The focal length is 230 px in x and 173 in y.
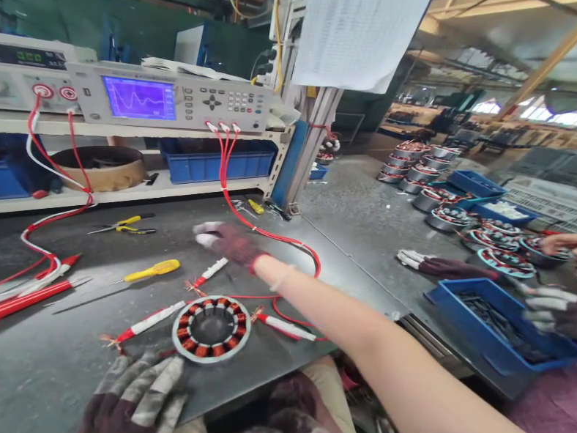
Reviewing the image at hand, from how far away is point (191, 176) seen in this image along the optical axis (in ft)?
2.14

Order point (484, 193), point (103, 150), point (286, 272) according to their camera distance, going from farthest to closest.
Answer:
point (484, 193) → point (103, 150) → point (286, 272)

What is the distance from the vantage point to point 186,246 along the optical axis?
0.57m

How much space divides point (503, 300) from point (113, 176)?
998 mm

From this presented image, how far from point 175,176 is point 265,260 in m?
0.47

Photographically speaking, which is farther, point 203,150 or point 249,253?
point 203,150

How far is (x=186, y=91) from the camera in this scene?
43.9cm

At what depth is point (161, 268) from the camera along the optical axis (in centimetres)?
46.5

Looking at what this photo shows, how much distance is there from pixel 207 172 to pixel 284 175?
0.24m

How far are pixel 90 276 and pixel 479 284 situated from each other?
877 mm

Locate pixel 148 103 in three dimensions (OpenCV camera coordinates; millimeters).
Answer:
(-294, -314, 433)

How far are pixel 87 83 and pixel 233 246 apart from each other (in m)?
0.48

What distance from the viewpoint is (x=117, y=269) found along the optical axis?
46.8 centimetres

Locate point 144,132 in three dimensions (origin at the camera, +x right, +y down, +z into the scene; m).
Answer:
(-0.328, -0.253, 0.473)

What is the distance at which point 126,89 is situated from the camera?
399mm

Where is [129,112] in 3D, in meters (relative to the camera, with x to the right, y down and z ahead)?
(-0.336, -0.291, 0.434)

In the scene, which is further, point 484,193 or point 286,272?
point 484,193

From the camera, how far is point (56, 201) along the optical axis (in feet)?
1.68

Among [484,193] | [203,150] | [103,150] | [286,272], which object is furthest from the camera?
[484,193]

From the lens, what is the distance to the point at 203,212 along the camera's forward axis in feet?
2.25

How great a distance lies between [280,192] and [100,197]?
1.718 ft

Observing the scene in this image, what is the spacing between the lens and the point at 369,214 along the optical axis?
0.90m

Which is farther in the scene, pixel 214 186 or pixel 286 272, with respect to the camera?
pixel 214 186
